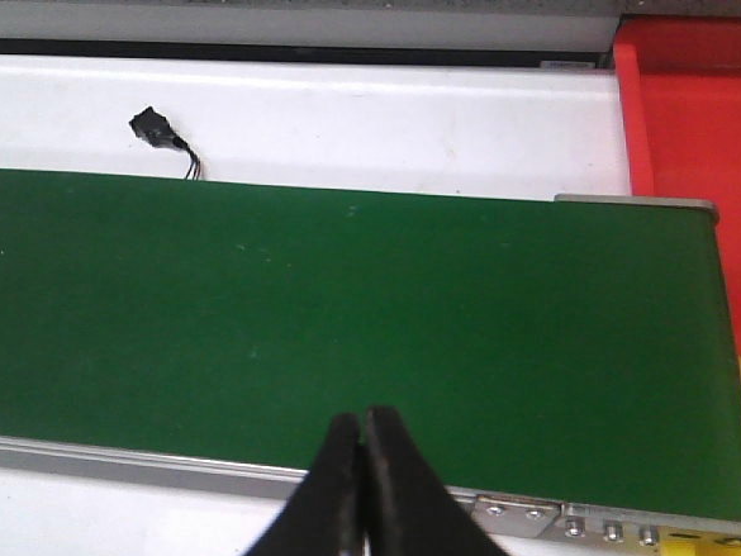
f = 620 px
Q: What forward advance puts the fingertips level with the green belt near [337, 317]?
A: 17.1 cm
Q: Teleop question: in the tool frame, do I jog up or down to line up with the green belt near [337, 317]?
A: down
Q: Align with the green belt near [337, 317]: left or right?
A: left
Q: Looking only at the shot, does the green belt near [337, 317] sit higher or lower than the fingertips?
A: higher
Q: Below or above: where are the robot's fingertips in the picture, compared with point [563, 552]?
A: above
